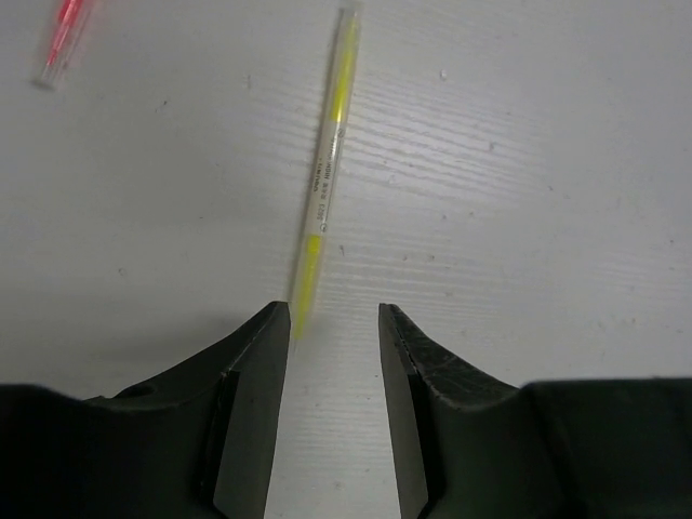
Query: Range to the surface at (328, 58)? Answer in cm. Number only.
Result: 18.0
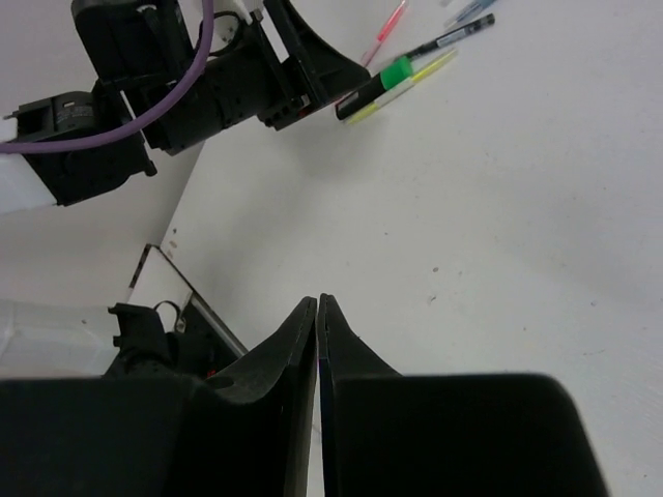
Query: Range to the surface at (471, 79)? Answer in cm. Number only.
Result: 40.0
